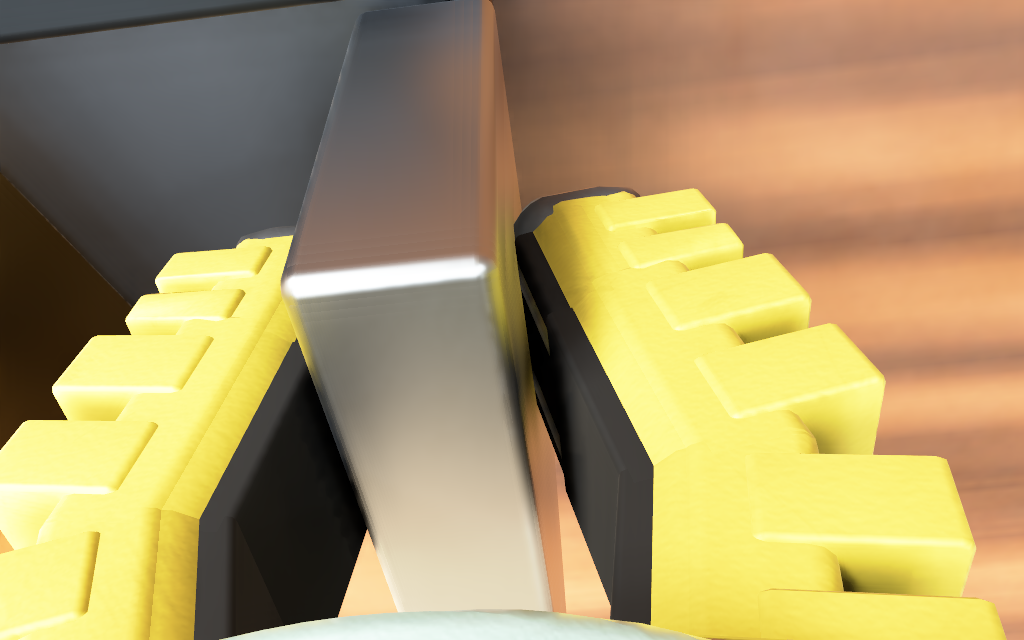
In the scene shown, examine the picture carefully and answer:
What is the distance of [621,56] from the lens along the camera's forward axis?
0.15 meters

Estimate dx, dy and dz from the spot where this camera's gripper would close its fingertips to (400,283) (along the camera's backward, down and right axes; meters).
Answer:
(0.039, -0.008, -0.002)

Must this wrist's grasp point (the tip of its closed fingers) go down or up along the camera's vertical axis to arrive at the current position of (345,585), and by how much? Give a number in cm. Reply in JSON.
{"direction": "down", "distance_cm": 2.7}

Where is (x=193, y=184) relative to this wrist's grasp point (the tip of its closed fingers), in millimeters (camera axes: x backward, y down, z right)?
(-28, -26, -44)

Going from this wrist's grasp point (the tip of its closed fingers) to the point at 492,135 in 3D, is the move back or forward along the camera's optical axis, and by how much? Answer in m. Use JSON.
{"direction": "back", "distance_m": 0.022}

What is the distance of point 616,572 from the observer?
0.230 ft

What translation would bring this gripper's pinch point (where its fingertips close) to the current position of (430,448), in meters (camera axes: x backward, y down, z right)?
(0.025, 0.009, -0.001)

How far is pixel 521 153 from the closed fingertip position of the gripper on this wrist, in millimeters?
58

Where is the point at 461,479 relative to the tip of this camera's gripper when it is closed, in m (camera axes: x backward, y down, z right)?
(0.022, 0.013, 0.002)

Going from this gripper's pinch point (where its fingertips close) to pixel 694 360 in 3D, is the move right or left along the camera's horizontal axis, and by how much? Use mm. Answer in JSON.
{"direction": "right", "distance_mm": 25}

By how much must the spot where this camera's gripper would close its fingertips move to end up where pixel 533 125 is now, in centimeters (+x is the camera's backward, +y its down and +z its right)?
(-4.2, -3.9, 1.2)

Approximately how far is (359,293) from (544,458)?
0.208 ft

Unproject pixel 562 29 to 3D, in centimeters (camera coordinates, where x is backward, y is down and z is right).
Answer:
(-14.9, -4.8, 0.8)

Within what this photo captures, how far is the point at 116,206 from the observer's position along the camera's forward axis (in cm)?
14.8

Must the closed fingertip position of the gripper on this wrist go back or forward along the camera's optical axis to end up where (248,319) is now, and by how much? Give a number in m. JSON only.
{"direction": "back", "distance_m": 0.019}

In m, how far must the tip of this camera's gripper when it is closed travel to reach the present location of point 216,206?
0.06

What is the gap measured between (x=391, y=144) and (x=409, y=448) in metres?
0.03

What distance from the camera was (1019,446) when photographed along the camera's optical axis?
0.718 ft

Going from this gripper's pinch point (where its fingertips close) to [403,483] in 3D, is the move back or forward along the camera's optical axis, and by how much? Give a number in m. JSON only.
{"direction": "back", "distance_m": 0.022}

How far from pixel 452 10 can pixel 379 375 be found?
6.0cm
